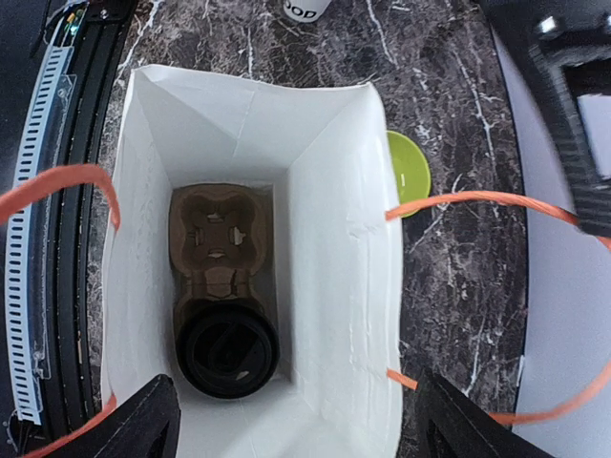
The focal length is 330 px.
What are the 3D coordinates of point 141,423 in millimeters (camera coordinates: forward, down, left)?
(70, 52, 41)

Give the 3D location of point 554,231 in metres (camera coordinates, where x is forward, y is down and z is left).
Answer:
(0.472, 0.003, -0.472)

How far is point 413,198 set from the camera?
0.41 m

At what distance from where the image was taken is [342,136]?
0.18m

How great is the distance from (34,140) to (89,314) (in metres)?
0.24

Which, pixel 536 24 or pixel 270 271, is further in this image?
pixel 270 271

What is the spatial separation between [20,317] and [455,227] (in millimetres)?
630

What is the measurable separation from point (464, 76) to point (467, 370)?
0.52 meters

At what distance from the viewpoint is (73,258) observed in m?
0.33

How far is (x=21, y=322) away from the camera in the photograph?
30.1cm

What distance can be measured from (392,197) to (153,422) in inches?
5.07

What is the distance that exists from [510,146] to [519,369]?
0.43 m

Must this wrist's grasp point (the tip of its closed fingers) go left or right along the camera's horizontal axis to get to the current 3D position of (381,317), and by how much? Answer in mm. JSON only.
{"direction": "right", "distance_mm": 39}

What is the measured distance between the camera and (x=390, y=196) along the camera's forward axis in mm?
144

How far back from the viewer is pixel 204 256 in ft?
1.14

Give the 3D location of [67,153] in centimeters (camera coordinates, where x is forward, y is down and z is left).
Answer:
(34.0, -9.8, 29.3)

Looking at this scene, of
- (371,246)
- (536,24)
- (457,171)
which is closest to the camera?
(536,24)

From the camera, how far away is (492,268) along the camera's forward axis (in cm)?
48.0

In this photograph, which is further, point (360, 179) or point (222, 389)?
point (222, 389)

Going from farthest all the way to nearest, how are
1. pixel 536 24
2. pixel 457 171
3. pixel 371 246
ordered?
pixel 457 171 > pixel 371 246 > pixel 536 24

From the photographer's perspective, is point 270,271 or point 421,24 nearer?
point 270,271

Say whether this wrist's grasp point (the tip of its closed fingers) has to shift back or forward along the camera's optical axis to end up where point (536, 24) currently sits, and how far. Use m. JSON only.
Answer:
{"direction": "back", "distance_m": 0.028}

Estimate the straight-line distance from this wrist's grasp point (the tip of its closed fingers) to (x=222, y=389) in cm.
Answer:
18.3

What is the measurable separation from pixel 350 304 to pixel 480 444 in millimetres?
125

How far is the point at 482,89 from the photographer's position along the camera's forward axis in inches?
20.60

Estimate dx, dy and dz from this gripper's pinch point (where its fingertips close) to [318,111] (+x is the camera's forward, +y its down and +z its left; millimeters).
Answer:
(74, -116, -11)

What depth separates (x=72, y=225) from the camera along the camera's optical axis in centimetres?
33.6
